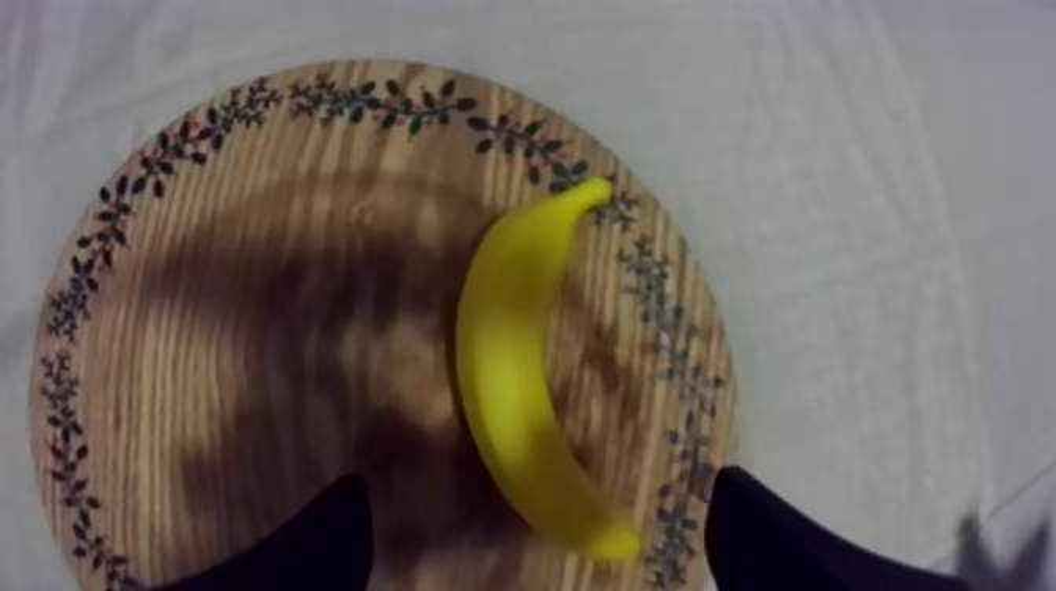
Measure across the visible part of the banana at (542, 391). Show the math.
Physical size ≈ 13.4 cm
Edge pixels: (527, 205), (554, 540)
Apparent size = √((554 - 527)² + (540 - 205)²) = 336 px
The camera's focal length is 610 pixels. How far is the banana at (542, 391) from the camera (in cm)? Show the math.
Distance = focal length × physical size / apparent size = 610 × 13.4 / 336 = 24.3 cm
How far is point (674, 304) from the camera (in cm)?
25.5
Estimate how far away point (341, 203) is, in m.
0.25
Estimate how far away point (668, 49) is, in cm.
27.8
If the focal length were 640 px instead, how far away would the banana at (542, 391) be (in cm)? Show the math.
Distance = focal length × physical size / apparent size = 640 × 13.4 / 336 = 25.5 cm
